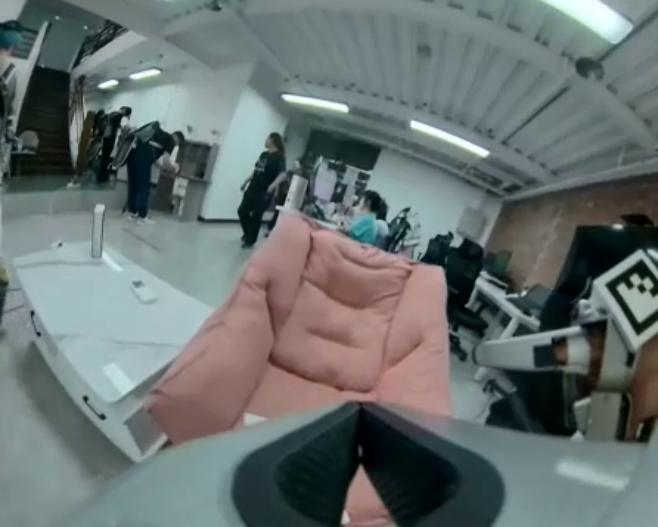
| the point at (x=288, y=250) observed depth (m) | 0.686 |
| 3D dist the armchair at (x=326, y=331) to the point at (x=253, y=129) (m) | 4.043 |
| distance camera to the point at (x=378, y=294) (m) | 0.735 |
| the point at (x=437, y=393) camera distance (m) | 0.474 |
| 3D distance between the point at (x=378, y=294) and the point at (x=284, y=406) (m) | 0.455 |
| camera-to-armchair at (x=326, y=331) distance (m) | 0.692 |
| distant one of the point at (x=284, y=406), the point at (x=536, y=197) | point at (x=536, y=197) |
